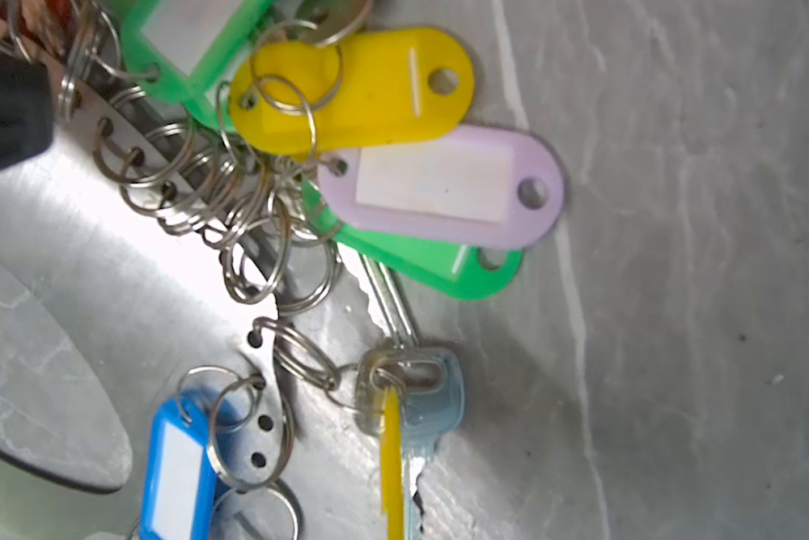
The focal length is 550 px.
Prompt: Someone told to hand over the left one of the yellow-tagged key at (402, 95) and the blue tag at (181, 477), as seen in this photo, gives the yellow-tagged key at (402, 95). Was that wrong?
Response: Yes.

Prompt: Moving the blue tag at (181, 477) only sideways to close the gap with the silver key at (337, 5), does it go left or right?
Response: Right.

